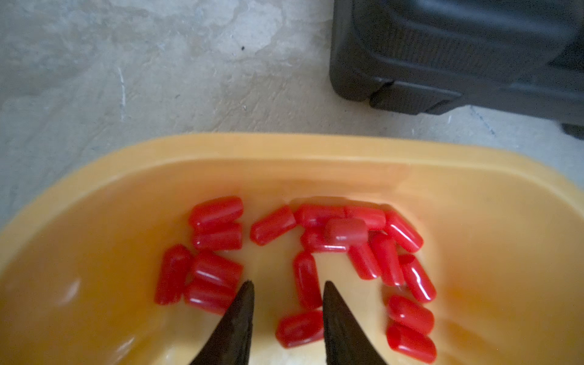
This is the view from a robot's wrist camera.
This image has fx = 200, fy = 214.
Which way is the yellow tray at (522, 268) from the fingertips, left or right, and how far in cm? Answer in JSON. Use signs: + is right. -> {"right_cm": 7.8}
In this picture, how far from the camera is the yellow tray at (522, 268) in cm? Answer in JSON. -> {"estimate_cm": 6.9}
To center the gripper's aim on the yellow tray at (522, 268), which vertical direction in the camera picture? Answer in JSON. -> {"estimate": "up"}
